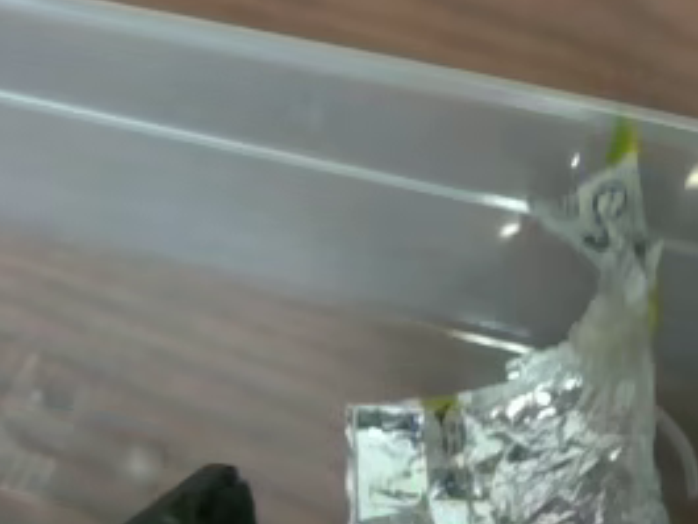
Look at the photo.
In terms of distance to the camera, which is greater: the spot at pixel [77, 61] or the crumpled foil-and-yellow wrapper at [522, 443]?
the spot at pixel [77, 61]
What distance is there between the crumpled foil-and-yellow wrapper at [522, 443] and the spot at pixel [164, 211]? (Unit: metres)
about 0.130 meters
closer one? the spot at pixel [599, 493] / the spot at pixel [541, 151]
the spot at pixel [599, 493]
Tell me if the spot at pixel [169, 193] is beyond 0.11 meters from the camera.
yes
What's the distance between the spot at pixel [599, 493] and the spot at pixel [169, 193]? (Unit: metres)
about 0.137 meters
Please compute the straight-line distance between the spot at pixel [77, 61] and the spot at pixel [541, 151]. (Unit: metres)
about 0.101 meters
